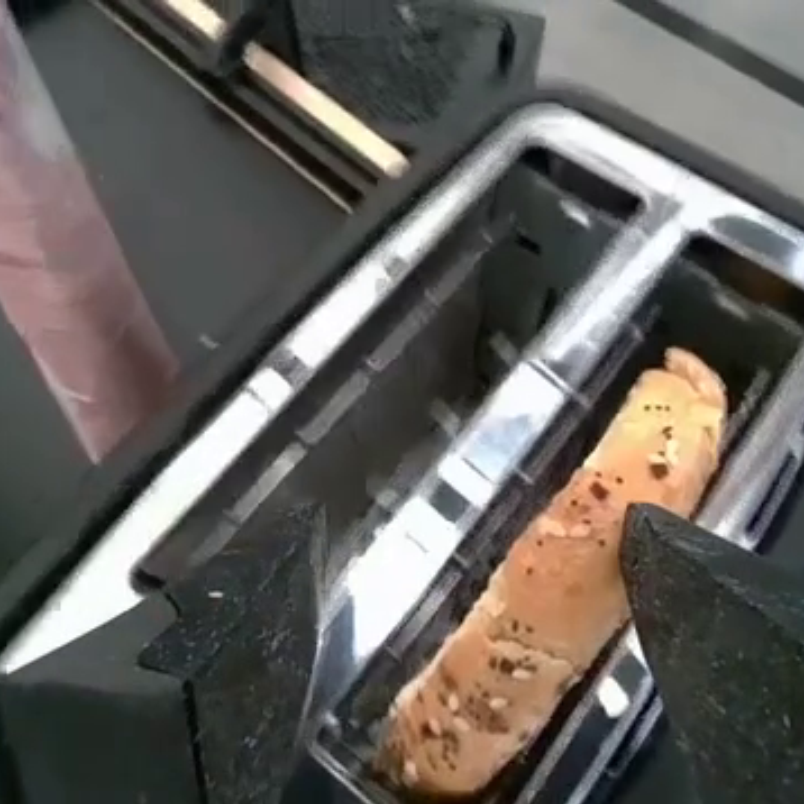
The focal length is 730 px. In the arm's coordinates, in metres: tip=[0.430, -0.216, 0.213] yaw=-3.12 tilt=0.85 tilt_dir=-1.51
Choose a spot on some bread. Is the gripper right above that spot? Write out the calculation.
Bread: pixel (474, 706)
Where the gripper would land: (477, 582)
Error right in the image ≈ -0.002 m
Error up in the image ≈ -0.024 m
Image right, in the arm's axes = (cos(yaw), sin(yaw)) = (cos(-3.12), sin(-3.12)) = (-1.000, -0.022)
Image up, in the arm's axes = (-sin(yaw), cos(yaw)) = (0.022, -1.000)
Move = error right * image right + error up * image up = -0.002 * (-1.000, -0.022) + (-0.024) * (0.022, -1.000) = (0.001, 0.024) m
Target = tip + move = (0.430, -0.216) + (0.001, 0.024) = (0.431, -0.192) m
Distance to move = sqrt(0.001^2 + 0.024^2) = 0.024 m
Lined up (within 0.02 m)? 0.024 >= 0.02, so no
